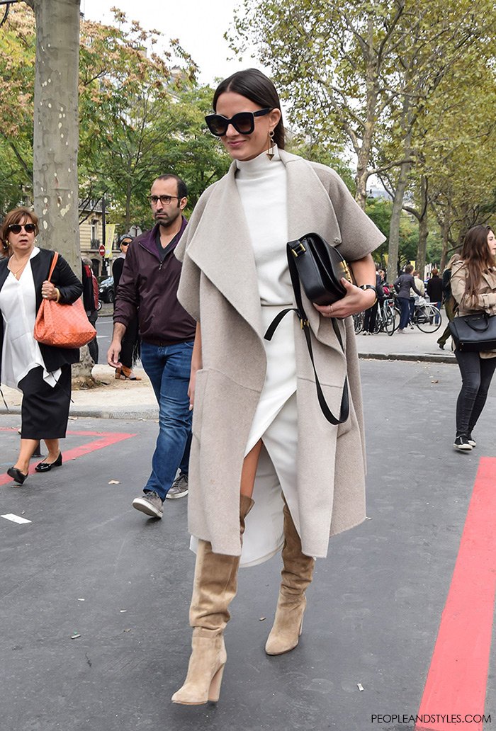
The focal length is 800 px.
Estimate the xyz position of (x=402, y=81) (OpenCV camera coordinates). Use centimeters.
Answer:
(523, -958, 2689)

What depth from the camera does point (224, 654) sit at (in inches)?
106

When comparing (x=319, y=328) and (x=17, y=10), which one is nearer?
(x=319, y=328)

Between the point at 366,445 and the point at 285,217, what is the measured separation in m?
4.60

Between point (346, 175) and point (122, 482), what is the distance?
5025cm

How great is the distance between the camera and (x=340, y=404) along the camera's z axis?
2.63 meters

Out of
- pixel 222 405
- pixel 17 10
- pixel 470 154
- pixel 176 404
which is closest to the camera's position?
pixel 222 405

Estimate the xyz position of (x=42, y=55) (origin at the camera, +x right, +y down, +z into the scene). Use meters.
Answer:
(-2.45, -3.69, 9.48)

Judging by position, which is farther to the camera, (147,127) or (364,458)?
(147,127)

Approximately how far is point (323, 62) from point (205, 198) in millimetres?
22082

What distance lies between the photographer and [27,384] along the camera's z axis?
5.63m

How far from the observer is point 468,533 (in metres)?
4.52

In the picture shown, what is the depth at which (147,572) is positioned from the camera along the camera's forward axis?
3.90 metres

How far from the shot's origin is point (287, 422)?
265cm

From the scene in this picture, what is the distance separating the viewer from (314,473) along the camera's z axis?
2551 millimetres

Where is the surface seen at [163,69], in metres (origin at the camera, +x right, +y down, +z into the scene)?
(-2.31, -8.08, 21.75)

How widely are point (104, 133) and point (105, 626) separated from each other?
19939 millimetres

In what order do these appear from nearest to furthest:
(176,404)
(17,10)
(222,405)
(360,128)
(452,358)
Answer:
(222,405) → (176,404) → (452,358) → (17,10) → (360,128)

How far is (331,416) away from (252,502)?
1.35 ft

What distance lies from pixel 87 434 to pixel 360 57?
20.9 meters

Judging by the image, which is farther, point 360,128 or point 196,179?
point 196,179

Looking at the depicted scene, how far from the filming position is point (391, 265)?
3419cm

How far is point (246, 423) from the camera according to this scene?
257 centimetres
